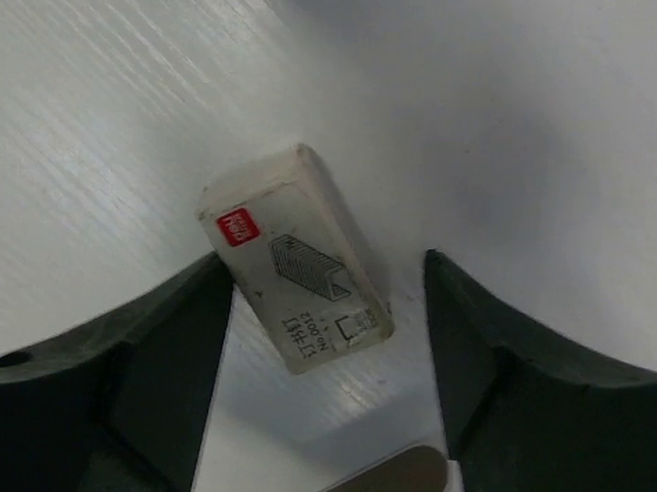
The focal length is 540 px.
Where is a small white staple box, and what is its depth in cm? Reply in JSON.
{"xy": [275, 221], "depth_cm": 13.0}
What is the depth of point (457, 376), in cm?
8.9
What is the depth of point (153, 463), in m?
0.08
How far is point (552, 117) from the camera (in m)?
0.14
